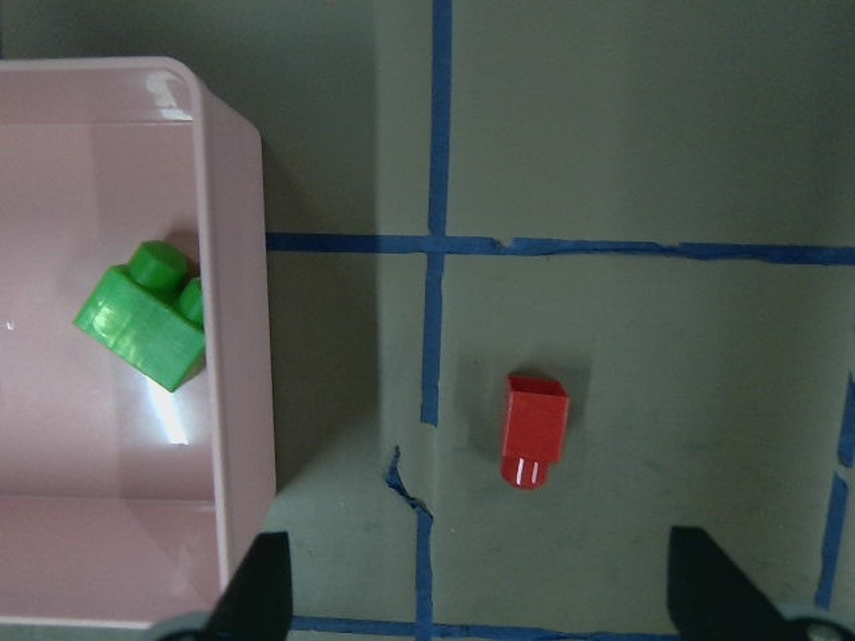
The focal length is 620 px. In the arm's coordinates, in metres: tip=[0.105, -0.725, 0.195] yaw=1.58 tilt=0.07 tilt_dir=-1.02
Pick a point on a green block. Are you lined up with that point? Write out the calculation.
Green block: pixel (140, 314)
Where the gripper would land: (471, 380)
Offset right in the image ≈ -0.168 m
Offset up in the image ≈ 0.046 m
Image right, in the arm's axes = (cos(yaw), sin(yaw)) = (cos(1.58), sin(1.58)) = (-0.009, 1.000)
Image up, in the arm's axes = (-sin(yaw), cos(yaw)) = (-1.000, -0.009)
Move = offset right × image right + offset up × image up = -0.168 × (-0.009, 1.000) + 0.046 × (-1.000, -0.009) = (-0.044, -0.168) m
Goal = tip + move = (0.105, -0.725) + (-0.044, -0.168) = (0.061, -0.893) m
Length of the move = √((-0.044)² + (-0.168)²) = 0.174 m
Lined up (within 0.02 m)? 0.174 ≥ 0.02, so no
